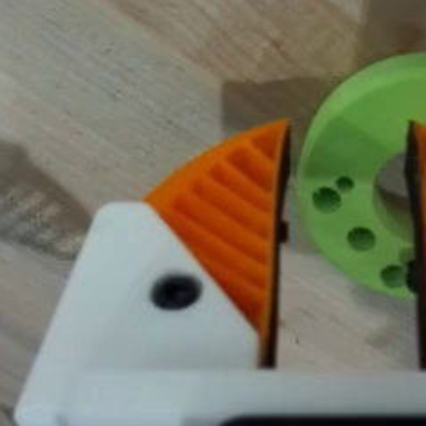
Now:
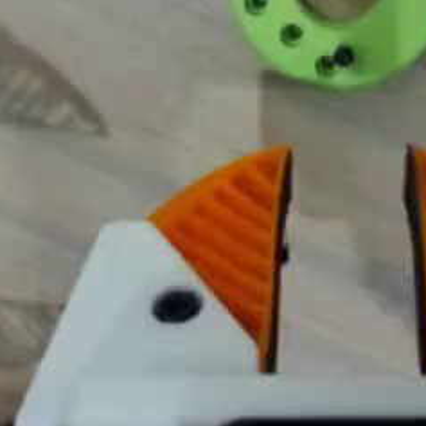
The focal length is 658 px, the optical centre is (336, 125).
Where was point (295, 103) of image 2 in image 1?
[343, 281]
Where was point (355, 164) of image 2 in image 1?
[395, 350]
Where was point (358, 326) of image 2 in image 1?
out of view
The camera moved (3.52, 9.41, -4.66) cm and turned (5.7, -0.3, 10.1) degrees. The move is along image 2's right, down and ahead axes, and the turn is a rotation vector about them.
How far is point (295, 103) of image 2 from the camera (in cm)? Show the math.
Match in image 1: (343, 281)
Lens distortion: small
With the camera's turn undone = (343, 281) rotated by (-5.7, 0.3, -10.1) degrees = (381, 348)
Disparity in y = 348 - 103 = 245 px
Pixels from centre = 348 - 125 = 223 px
Depth = (focal length * move down - pixels from centre * move ahead) / disparity = (658 * 9.41 - 223 * (-4.66)) / 245 = (6191.78 - (-1039.18)) / 245 = 7230.96 / 245 = 29.5 cm
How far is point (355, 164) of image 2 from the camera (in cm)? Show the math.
Match in image 1: (395, 350)
Lens distortion: small
With the camera's turn undone = (395, 350) rotated by (-5.7, 0.3, -10.1) degrees = (447, 411)
Disparity in y = 411 - 164 = 247 px
Pixels from centre = 411 - 125 = 286 px
Depth = (focal length * move down - pixels from centre * move ahead) / disparity = (658 * 9.41 - 286 * (-4.66)) / 247 = (6191.78 - (-1332.76)) / 247 = 7524.54 / 247 = 30.5 cm
